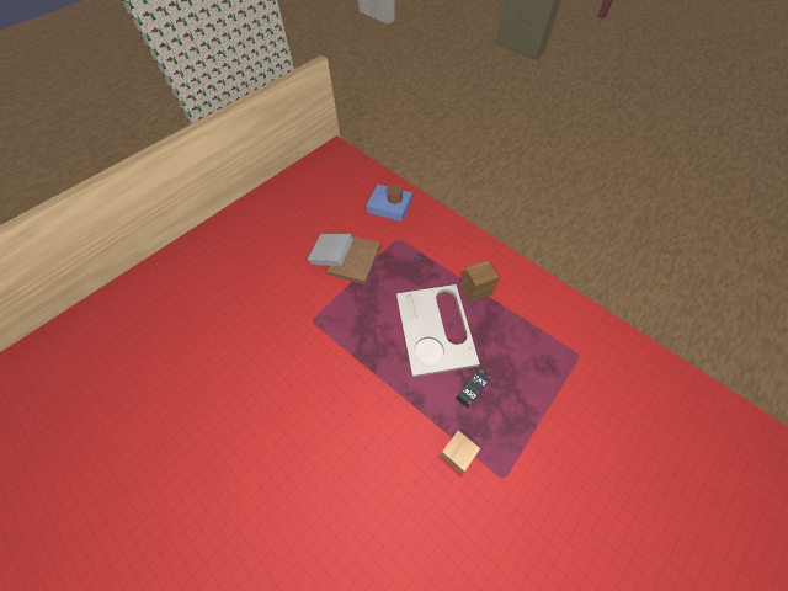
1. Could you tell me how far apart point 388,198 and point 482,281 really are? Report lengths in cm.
29
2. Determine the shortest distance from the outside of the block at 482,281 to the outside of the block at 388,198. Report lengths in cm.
20
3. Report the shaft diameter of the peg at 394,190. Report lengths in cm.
3
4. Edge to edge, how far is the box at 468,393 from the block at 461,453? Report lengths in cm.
5
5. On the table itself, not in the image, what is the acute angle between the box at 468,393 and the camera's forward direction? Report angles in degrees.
43
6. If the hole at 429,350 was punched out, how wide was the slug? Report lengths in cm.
5
